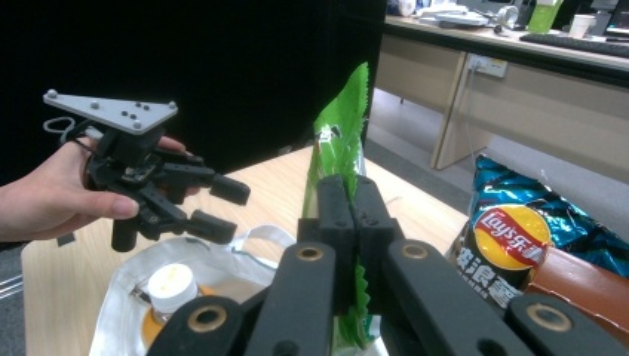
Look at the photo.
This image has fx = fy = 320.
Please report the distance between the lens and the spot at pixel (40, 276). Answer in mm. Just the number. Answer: 416
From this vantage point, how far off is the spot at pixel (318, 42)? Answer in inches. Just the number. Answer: 58.8
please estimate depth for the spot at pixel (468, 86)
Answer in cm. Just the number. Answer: 156.5
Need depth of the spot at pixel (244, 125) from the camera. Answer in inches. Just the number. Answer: 59.1
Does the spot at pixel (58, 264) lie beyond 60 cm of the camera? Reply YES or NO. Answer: NO
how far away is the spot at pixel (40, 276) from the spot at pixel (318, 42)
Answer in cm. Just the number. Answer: 137.1
